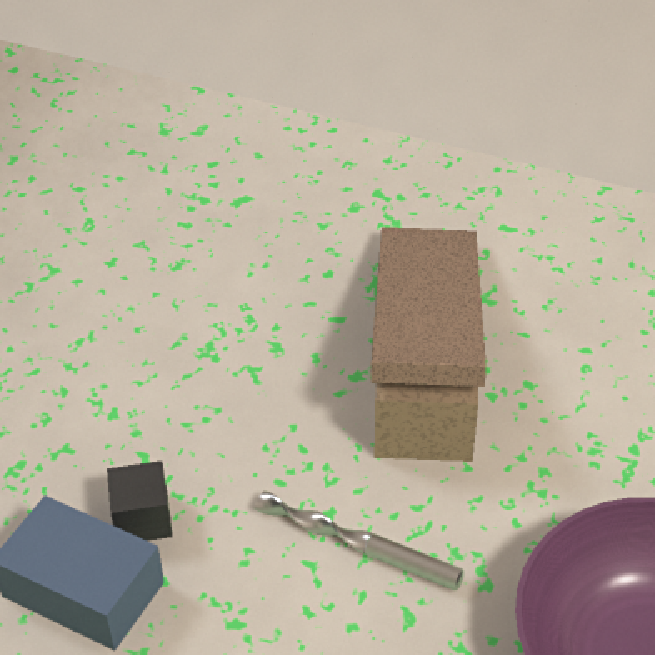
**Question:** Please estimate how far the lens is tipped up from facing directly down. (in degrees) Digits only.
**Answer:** 43

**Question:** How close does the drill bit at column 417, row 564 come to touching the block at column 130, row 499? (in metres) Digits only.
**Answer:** 0.044

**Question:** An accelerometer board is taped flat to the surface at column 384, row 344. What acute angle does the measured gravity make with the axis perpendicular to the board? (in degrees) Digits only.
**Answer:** 20

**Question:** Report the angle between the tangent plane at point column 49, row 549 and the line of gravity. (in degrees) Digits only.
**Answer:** 90

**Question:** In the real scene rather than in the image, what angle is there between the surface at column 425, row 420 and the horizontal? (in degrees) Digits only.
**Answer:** 90

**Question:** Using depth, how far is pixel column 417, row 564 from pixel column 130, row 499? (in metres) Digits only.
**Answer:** 0.151

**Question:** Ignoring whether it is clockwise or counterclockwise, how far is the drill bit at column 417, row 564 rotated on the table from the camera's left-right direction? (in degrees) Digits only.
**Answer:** 27

